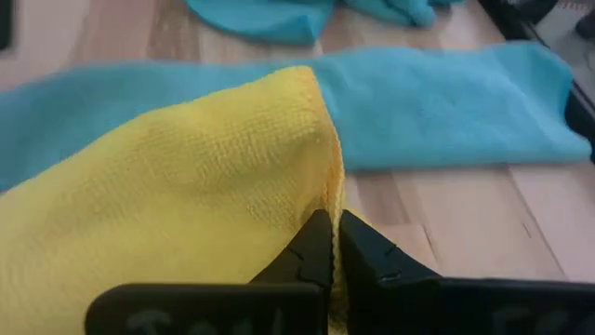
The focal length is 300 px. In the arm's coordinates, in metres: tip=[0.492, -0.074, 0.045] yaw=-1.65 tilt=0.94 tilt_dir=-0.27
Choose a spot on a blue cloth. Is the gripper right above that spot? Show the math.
Blue cloth: pixel (432, 108)
Going straight down, the gripper lands at: (293, 260)
Offset right in the picture ≈ 0.093 m
Offset up in the picture ≈ 0.105 m
Picture right, in the arm's axes = (cos(yaw), sin(yaw)) = (cos(-1.65), sin(-1.65)) = (-0.079, -0.997)
Picture up, in the arm's axes = (-sin(yaw), cos(yaw)) = (0.997, -0.079)
Move = offset right × picture right + offset up × picture up = 0.093 × (-0.079, -0.997) + 0.105 × (0.997, -0.079) = (0.097, -0.101) m
Target = tip + move = (0.492, -0.074) + (0.097, -0.101) = (0.589, -0.175) m
Length of the move = √(0.097² + (-0.101)²) = 0.140 m
Lined up (within 0.02 m)? 0.140 ≥ 0.02, so no
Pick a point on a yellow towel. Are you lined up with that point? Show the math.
Yellow towel: pixel (177, 205)
Going straight down, the gripper lands at: (293, 260)
Offset right in the picture ≈ -0.054 m
Offset up in the picture ≈ 0.005 m
Picture right, in the arm's axes = (cos(yaw), sin(yaw)) = (cos(-1.65), sin(-1.65)) = (-0.079, -0.997)
Picture up, in the arm's axes = (-sin(yaw), cos(yaw)) = (0.997, -0.079)
Move = offset right × picture right + offset up × picture up = -0.054 × (-0.079, -0.997) + 0.005 × (0.997, -0.079) = (0.009, 0.053) m
Target = tip + move = (0.492, -0.074) + (0.009, 0.053) = (0.501, -0.021) m
Length of the move = √(0.009² + 0.053²) = 0.054 m
Lined up (within 0.02 m)? 0.054 ≥ 0.02, so no
